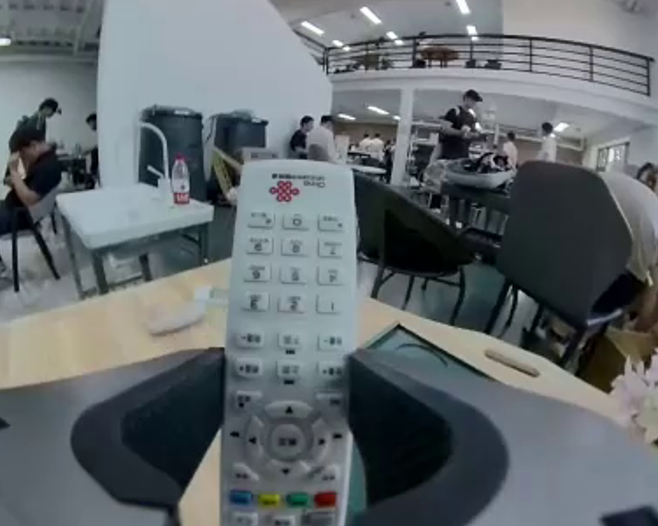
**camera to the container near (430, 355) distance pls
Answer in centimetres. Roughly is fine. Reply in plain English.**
From where the picture was taken, the container near (430, 355) is about 38 cm away.

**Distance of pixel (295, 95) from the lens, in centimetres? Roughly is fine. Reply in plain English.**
Looking through the camera, pixel (295, 95) is about 370 cm away.

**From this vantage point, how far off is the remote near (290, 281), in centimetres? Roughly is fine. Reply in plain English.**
Looking through the camera, the remote near (290, 281) is about 10 cm away.

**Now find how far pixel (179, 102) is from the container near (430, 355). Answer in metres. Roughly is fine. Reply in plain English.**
Pixel (179, 102) lies at a distance from the container near (430, 355) of about 2.82 m.

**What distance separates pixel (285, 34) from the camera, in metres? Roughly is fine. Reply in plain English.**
Seen from the camera, pixel (285, 34) lies at a depth of 3.09 m.

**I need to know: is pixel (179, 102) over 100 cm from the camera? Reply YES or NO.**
YES

